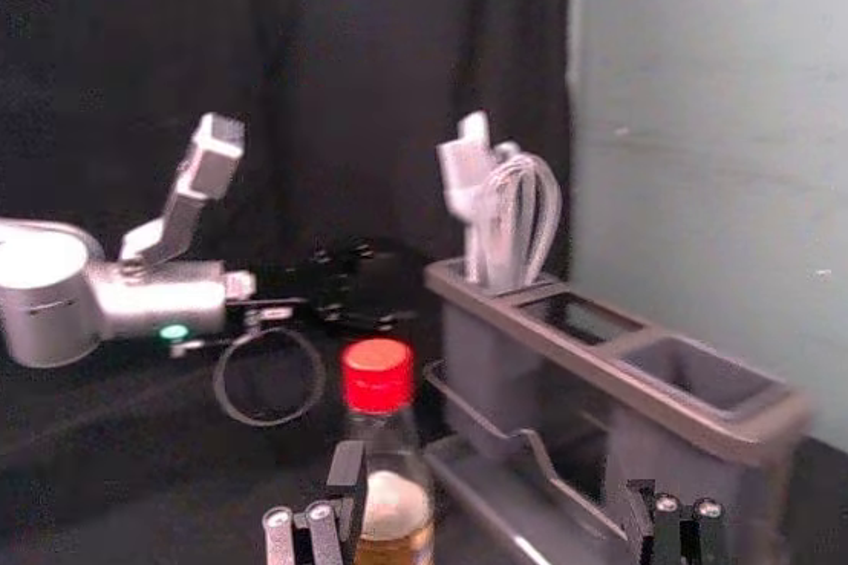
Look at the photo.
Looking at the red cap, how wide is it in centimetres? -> Around 3.0 cm, I'd say.
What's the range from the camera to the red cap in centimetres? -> About 26.2 cm.
